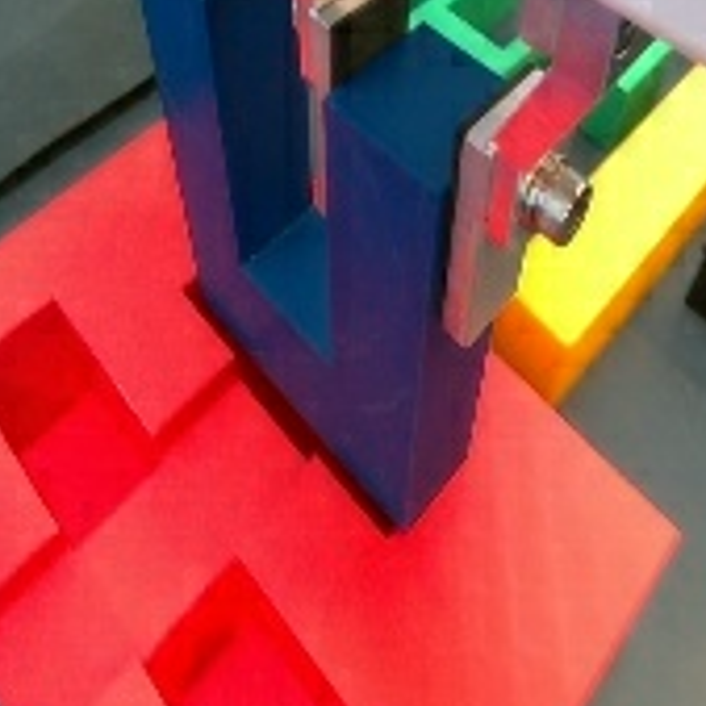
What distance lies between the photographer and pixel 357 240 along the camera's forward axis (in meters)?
0.15

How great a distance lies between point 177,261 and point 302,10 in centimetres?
12.5

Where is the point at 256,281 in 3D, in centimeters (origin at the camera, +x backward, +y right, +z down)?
(-20.2, -2.9, -1.6)

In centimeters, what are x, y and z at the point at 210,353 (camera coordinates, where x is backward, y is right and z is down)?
(-22.6, -4.9, 0.0)

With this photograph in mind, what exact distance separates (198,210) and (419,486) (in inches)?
3.82

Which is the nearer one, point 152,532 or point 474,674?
point 474,674

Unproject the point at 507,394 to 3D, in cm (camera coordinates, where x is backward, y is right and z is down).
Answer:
(-21.8, 5.2, 1.1)

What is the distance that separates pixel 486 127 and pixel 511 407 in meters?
0.11

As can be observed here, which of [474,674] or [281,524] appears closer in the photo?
[474,674]

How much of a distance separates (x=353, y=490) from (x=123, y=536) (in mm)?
73

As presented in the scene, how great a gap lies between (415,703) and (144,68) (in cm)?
30.2

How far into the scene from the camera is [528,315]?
257 mm

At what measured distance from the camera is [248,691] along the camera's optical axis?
21.5 cm

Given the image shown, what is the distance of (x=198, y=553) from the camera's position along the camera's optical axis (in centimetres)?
20.3

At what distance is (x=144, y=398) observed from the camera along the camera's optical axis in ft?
0.72

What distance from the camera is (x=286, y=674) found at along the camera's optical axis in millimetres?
217

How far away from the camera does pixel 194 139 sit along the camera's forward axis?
0.629 feet

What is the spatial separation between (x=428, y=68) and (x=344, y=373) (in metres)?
0.07

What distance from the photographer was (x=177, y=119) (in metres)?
0.20

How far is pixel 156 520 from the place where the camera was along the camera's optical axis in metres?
0.21

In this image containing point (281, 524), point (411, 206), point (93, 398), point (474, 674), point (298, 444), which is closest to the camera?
point (411, 206)

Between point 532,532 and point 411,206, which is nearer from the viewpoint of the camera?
point 411,206

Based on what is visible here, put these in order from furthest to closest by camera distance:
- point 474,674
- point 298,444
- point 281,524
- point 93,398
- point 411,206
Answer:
1. point 93,398
2. point 298,444
3. point 281,524
4. point 474,674
5. point 411,206
